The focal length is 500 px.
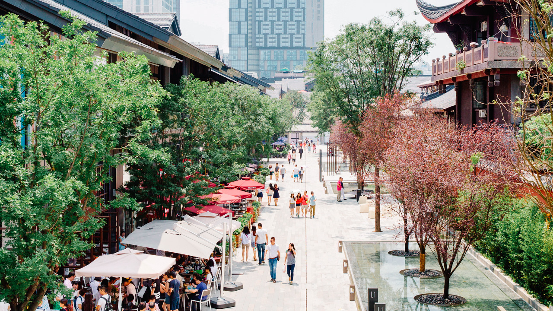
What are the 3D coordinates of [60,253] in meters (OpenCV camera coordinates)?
(-3.92, 1.78, 9.14)

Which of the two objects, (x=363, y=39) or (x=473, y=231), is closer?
(x=473, y=231)

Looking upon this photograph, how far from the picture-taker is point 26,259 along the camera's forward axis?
26.6 feet

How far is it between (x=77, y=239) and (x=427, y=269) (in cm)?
1243

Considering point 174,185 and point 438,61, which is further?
point 438,61

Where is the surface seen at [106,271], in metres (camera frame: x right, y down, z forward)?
(-3.87, 2.65, 11.51)

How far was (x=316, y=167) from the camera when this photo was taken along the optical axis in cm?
5703

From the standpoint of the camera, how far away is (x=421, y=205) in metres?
14.4

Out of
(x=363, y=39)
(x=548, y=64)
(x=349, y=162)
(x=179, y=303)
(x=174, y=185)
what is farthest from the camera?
(x=349, y=162)

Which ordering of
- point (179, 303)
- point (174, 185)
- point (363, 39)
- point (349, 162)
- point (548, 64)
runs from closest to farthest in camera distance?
point (548, 64)
point (179, 303)
point (174, 185)
point (363, 39)
point (349, 162)

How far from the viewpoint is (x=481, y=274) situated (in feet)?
55.7

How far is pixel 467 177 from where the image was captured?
591 inches

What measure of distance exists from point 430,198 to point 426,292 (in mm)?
2980

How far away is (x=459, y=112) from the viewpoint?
2888 centimetres

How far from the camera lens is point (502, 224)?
16.5 m

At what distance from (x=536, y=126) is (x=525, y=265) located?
6302mm

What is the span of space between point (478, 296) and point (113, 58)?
14.2m

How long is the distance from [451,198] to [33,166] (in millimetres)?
10736

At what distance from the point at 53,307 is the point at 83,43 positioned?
6003 mm

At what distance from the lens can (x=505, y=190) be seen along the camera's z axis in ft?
52.8

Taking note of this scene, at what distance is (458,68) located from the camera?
81.7 ft

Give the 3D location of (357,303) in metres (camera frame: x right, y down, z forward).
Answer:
(2.26, 4.10, 13.98)

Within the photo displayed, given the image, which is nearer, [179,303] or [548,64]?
[548,64]
